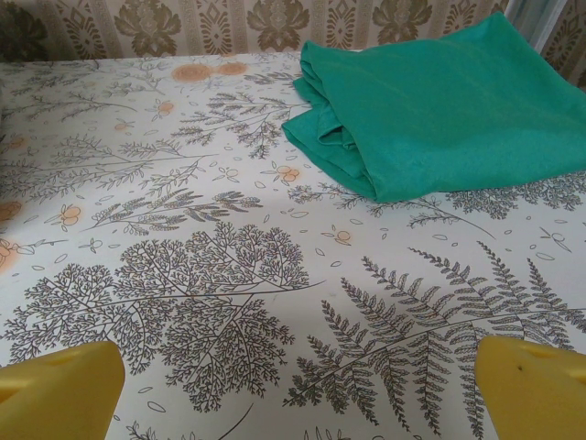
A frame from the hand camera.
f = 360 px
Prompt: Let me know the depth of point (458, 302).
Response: 0.188 metres or so.

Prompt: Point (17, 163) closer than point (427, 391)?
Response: Nope.

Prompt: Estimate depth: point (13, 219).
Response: 0.226 metres from the camera.

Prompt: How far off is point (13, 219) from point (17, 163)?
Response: The distance is about 0.062 metres.

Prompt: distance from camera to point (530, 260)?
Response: Close to 0.206 metres.

